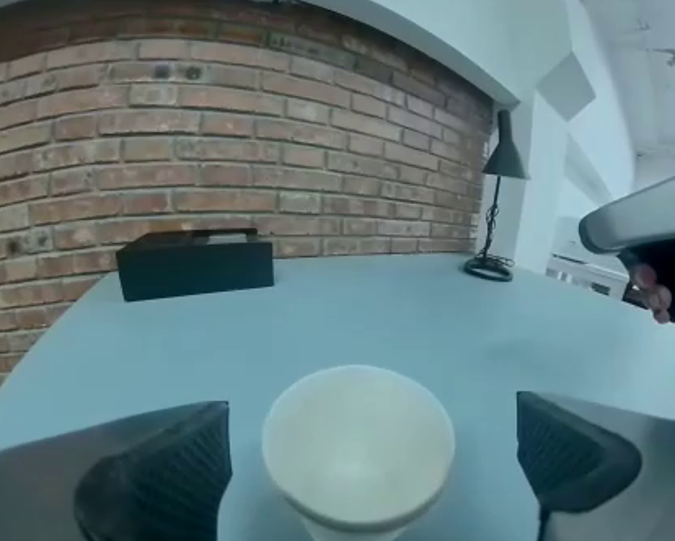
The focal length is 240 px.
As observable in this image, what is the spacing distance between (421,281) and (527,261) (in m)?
0.73

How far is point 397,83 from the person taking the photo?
642mm

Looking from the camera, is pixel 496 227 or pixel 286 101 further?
pixel 496 227

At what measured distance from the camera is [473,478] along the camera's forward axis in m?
0.11

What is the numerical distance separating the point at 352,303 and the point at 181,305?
0.866 ft

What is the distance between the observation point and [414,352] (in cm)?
26.2

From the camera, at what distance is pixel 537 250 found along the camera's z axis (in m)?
0.90

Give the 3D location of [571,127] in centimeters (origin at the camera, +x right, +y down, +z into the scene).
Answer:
(129.8, -86.3, 92.0)

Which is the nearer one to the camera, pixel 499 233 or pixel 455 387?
pixel 455 387

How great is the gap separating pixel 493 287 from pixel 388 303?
309 mm

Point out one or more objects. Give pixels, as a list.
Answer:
- cup (357, 453)

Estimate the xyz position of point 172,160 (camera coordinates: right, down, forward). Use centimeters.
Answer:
(-37.2, -24.2, 48.8)

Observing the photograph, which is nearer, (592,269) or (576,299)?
(576,299)

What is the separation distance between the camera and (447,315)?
0.36 m

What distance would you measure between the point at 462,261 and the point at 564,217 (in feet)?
3.50

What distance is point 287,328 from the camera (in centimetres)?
30.8

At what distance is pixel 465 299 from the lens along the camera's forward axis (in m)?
0.43

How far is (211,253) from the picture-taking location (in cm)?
38.5
